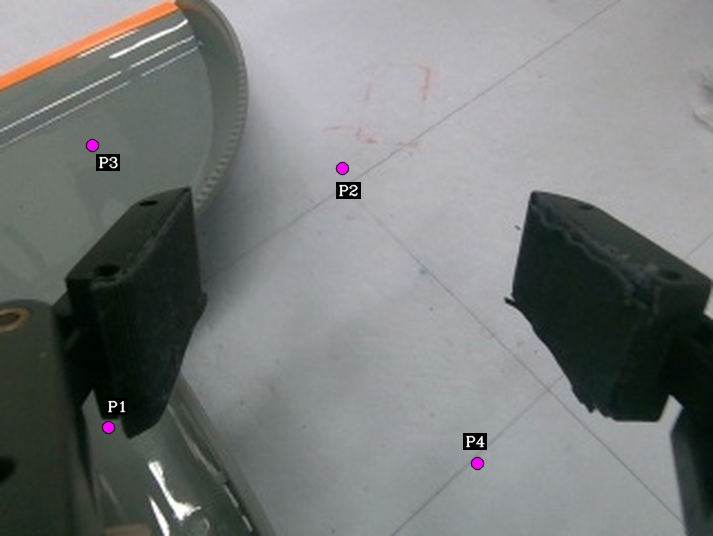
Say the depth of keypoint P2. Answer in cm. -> Approx. 17.8 centimetres.
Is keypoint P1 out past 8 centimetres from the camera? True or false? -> True.
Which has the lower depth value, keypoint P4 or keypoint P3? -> Keypoint P4.
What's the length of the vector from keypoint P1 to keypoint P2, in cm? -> Approx. 11.3 centimetres.
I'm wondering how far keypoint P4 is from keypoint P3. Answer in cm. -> Approx. 17.7 centimetres.
